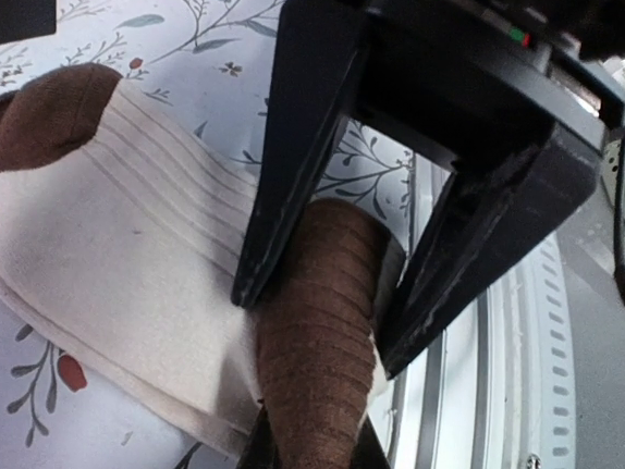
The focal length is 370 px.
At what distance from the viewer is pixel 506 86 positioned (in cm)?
7.2

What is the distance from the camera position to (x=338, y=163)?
0.523 ft

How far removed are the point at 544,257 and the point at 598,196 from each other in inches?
8.01

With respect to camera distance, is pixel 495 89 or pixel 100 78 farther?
pixel 100 78

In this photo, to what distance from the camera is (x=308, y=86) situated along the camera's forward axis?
7.8cm

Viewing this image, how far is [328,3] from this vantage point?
0.237ft

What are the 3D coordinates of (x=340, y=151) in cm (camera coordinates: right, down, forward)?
(1.2, -3.7, 16.3)

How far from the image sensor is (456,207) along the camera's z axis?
4.52 inches

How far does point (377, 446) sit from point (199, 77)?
0.501 ft

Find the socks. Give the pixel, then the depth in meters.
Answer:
(110,235), 0.099 meters

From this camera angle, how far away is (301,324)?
86 mm

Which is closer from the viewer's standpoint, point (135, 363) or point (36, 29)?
point (135, 363)

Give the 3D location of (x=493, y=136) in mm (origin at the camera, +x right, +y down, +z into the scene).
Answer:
(50, -27, 93)

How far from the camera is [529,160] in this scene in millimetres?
76

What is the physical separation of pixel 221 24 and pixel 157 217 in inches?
4.88

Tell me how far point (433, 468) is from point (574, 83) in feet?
0.441

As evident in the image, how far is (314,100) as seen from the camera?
0.078 metres

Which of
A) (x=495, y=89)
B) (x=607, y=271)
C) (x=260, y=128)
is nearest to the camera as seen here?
(x=495, y=89)
